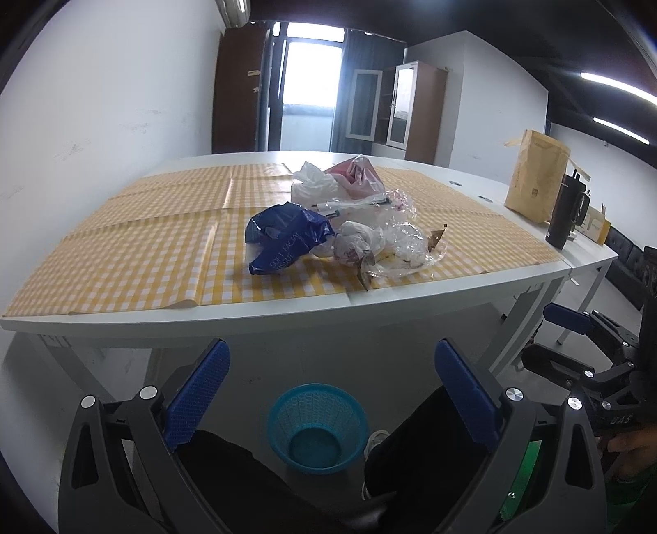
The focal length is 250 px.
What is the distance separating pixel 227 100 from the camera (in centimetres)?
186.7

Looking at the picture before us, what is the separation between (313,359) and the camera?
1.03m

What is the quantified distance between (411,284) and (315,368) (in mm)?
815

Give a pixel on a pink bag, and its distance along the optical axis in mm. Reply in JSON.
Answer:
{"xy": [354, 175], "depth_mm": 375}

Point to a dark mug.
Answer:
(566, 216)

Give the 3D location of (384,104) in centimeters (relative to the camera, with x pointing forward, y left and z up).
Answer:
(269.8, -68.4, 218.8)

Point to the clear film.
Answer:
(400, 246)

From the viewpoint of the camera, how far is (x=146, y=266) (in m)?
0.26

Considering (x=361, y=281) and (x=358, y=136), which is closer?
(x=361, y=281)

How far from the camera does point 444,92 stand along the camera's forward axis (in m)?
2.07

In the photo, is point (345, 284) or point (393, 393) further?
point (393, 393)

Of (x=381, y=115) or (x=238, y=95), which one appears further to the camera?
(x=381, y=115)

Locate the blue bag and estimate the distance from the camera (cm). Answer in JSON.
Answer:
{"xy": [285, 237], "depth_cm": 24.8}

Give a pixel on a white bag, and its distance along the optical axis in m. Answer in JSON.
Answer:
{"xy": [313, 185], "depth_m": 0.364}

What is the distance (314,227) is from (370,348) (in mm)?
956

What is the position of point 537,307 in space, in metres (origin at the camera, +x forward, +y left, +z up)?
(0.501, -0.546, -0.092)

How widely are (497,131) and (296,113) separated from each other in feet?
9.10

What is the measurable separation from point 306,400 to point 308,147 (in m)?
3.64

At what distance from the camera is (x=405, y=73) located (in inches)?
85.40

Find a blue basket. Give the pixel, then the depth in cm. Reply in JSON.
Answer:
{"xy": [317, 427], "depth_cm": 77.0}

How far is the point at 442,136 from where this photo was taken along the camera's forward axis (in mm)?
2310

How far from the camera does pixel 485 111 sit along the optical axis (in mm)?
1972

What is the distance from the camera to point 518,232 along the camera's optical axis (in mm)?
551
